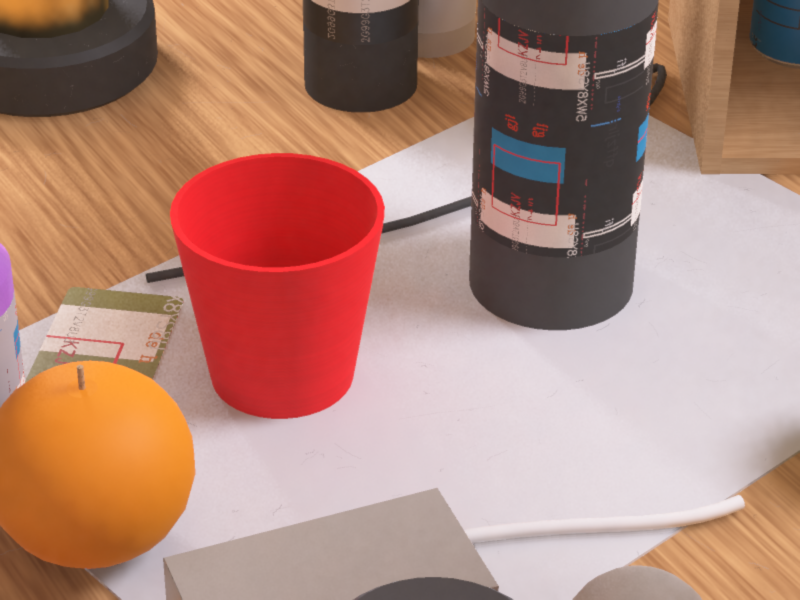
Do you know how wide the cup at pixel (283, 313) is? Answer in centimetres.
7.8
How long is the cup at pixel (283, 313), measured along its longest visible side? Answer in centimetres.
11.1
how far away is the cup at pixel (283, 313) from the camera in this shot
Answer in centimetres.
87.8
